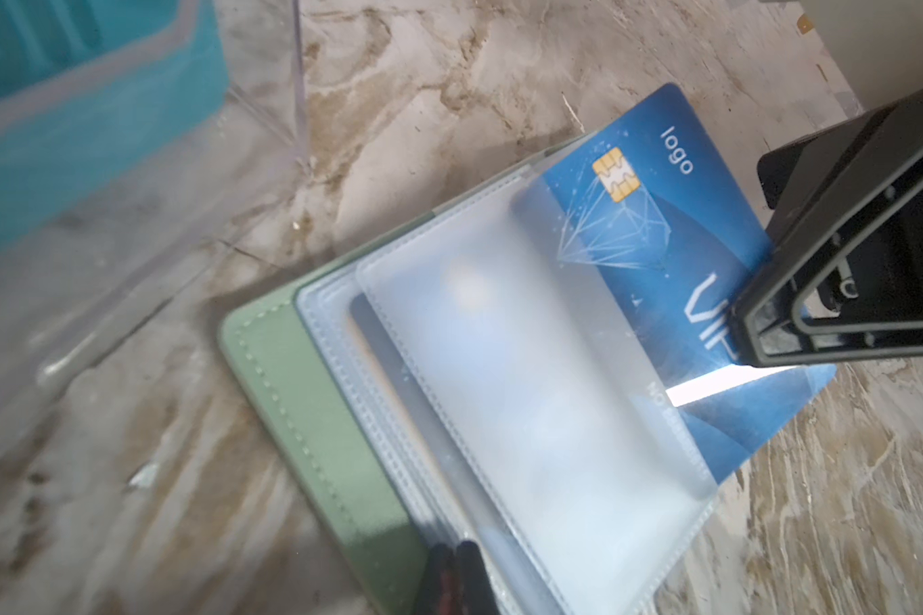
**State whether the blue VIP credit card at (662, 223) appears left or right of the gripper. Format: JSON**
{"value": "right"}

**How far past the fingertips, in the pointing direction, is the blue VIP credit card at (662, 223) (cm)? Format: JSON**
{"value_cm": 4.9}

